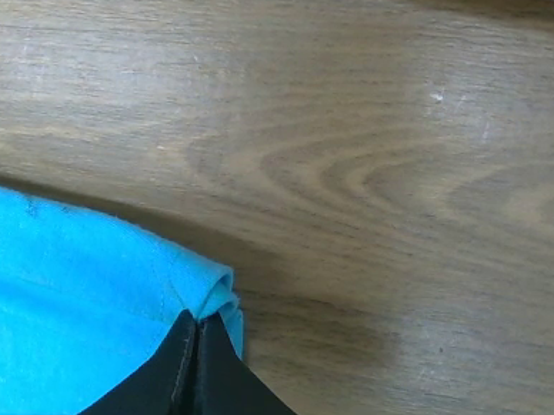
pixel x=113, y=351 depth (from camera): 16 cm
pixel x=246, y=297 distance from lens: 16 cm
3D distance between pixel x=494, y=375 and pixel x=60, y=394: 13 cm
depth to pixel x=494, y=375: 16 cm
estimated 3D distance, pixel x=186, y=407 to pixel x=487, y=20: 12 cm
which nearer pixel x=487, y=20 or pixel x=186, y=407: pixel x=186, y=407
